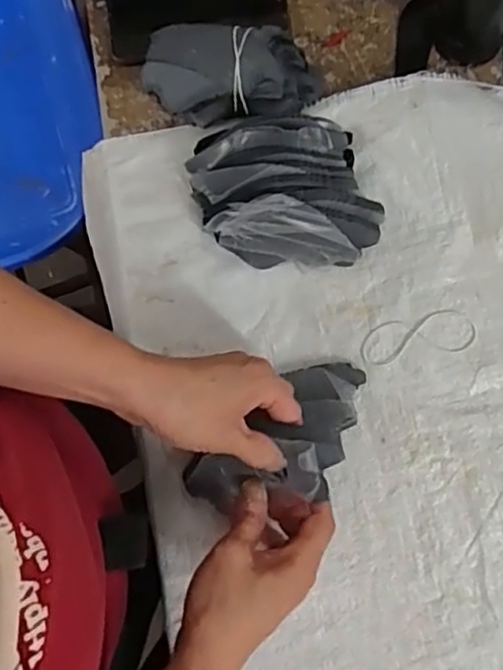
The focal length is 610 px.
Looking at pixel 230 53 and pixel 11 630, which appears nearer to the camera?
pixel 11 630

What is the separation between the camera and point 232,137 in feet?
1.561

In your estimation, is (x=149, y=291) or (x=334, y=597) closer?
(x=334, y=597)

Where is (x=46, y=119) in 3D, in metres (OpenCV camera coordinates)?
(-0.272, -0.293, 0.832)

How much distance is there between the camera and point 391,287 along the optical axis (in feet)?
1.617

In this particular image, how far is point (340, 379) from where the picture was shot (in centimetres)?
47.2

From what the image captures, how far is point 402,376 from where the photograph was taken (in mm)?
481

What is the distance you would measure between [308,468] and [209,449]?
2.52 inches

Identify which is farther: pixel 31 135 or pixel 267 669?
pixel 31 135

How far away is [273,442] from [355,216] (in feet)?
0.606

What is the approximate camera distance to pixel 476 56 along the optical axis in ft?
1.629

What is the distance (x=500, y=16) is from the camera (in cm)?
46.2

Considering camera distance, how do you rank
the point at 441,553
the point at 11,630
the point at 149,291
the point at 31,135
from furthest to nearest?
the point at 31,135 → the point at 149,291 → the point at 441,553 → the point at 11,630

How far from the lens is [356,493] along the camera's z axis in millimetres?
476

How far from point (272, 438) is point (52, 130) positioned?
0.615 m

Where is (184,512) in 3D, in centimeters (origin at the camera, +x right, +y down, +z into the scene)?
(-4.7, 13.2, 49.7)

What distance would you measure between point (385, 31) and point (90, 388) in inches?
16.22

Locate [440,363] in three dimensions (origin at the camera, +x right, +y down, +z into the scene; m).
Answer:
(0.152, 0.022, 0.478)

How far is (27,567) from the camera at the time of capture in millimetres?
276

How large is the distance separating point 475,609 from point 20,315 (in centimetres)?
37.2

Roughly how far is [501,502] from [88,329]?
326 millimetres

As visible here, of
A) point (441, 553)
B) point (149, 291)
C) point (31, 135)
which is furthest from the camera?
point (31, 135)

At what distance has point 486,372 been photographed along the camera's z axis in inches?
18.55
